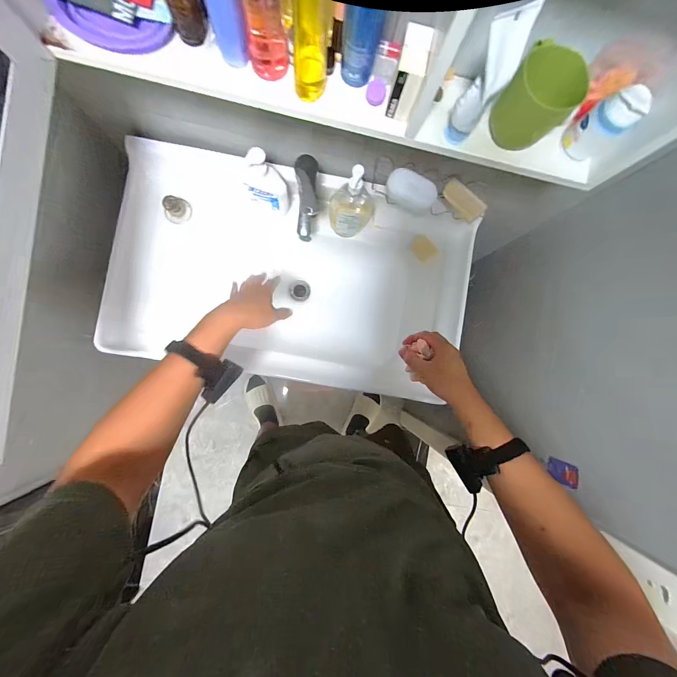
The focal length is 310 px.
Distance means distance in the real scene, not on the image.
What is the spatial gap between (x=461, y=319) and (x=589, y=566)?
0.49 metres

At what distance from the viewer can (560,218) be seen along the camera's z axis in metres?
0.76

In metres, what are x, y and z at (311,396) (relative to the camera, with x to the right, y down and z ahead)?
(-0.129, 0.273, 1.445)

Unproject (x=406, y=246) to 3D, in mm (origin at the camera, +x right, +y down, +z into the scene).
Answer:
(165, -224, 747)

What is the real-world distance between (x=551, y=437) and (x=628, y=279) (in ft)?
1.22

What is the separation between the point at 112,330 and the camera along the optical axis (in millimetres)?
678

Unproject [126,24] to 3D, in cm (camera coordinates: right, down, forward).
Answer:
(-24.5, -36.3, 35.5)

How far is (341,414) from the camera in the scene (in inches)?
56.53

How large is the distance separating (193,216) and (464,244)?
64.9 cm

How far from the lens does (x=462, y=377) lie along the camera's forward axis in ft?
1.55

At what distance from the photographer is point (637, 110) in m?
0.34

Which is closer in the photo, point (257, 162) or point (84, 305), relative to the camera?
point (257, 162)

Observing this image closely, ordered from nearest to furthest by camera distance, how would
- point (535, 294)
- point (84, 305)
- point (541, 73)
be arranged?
1. point (541, 73)
2. point (84, 305)
3. point (535, 294)

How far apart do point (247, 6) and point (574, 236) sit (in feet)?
2.57

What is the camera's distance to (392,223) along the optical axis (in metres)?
0.74

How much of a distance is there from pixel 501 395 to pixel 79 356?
111.0 centimetres

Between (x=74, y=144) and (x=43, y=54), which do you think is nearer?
(x=43, y=54)

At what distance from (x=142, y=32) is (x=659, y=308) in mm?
851

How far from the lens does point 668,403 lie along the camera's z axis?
0.48 m

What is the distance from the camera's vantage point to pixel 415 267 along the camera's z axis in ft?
2.47

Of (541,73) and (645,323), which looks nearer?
(541,73)

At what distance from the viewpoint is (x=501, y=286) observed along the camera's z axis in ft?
3.08

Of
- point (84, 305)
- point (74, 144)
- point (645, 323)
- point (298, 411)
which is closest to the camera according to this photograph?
point (645, 323)
